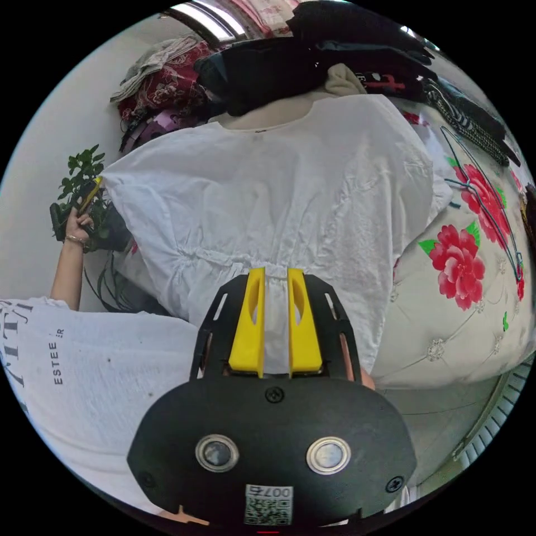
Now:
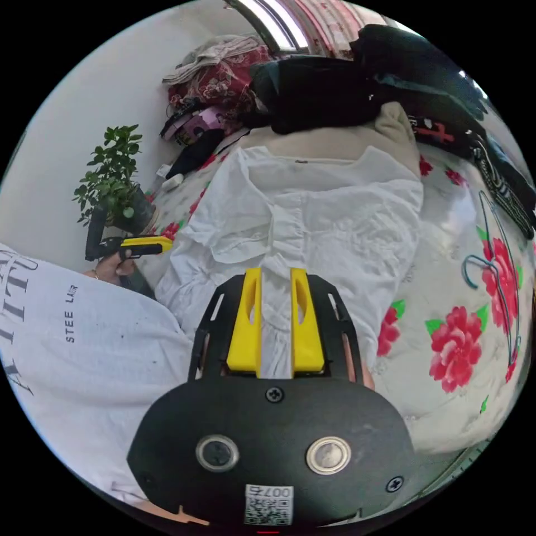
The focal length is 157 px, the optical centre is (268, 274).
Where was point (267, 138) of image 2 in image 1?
[225, 122]
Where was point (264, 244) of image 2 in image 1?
[246, 212]
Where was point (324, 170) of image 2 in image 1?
[285, 133]
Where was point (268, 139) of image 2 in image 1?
[226, 122]
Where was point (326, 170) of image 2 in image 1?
[287, 133]
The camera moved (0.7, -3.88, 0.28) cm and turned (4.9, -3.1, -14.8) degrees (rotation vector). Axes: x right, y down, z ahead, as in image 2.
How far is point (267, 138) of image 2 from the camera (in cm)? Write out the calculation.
Match in image 1: (225, 122)
Lens distortion: too large to triangulate
Depth ≈ 35.7 cm
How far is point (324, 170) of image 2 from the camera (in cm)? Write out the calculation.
Match in image 1: (285, 133)
Lens distortion: too large to triangulate
Depth ≈ 24.9 cm
